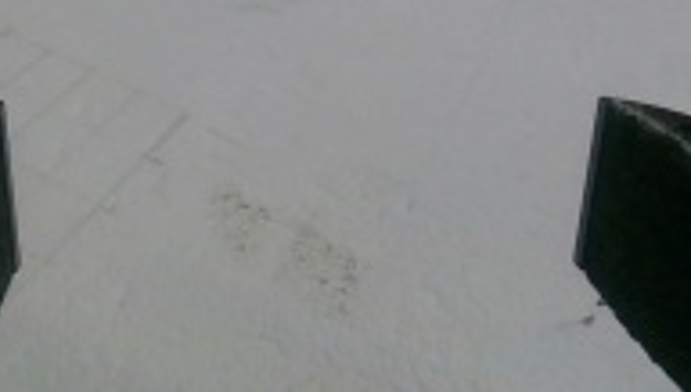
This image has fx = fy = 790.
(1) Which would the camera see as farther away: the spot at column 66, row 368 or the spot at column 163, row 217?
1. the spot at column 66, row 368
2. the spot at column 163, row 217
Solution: 2. the spot at column 163, row 217
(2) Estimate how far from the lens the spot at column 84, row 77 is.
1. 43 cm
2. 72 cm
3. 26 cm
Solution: 3. 26 cm
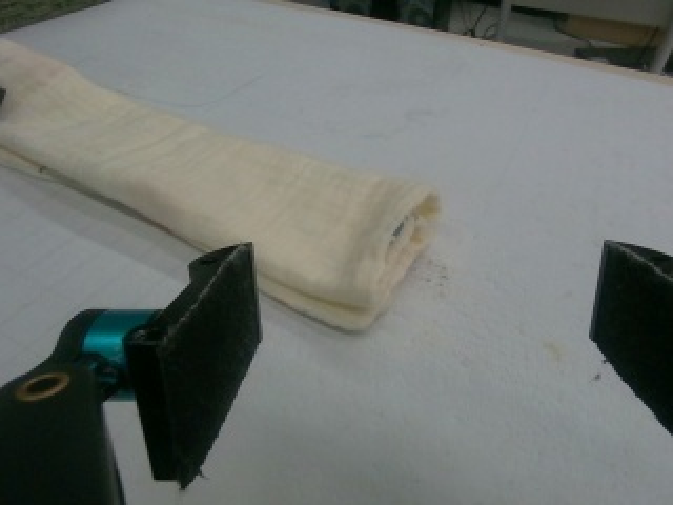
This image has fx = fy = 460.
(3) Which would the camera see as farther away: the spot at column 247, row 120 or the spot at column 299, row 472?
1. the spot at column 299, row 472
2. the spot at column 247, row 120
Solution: 2. the spot at column 247, row 120
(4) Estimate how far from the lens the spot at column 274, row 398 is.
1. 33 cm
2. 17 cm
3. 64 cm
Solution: 2. 17 cm
